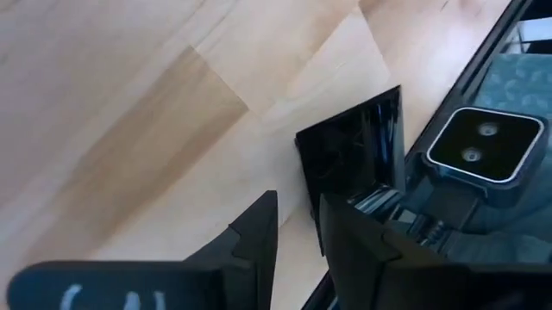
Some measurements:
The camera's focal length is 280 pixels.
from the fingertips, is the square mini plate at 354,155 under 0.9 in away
no

